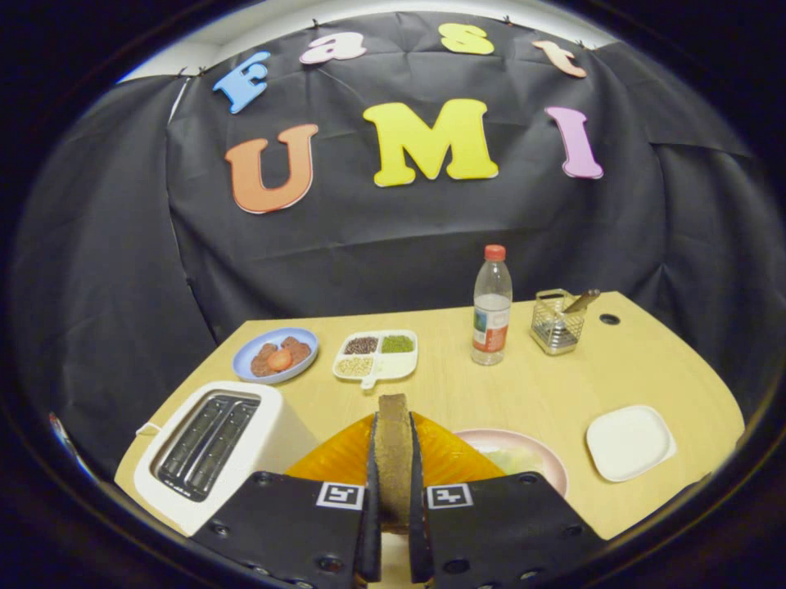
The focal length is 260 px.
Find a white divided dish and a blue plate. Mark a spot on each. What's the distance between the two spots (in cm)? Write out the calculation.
White divided dish: at (391, 365), depth ≈ 47.0 cm
Blue plate: at (275, 336), depth ≈ 58.8 cm
Gap in the image plane ≈ 29.6 cm
Depth gap = 58.8 - 47.0 = 11.8 cm
Total distance = sqrt(gap in the image plane^2 + depth gap^2) = sqrt(29.6^2 + 11.8^2) = 31.9 cm
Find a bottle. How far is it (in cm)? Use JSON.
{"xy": [493, 289], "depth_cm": 40.0}
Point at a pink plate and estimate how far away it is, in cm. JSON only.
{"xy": [490, 440], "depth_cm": 27.9}
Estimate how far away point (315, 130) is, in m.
0.595
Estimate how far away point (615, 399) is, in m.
0.296
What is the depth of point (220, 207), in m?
0.651
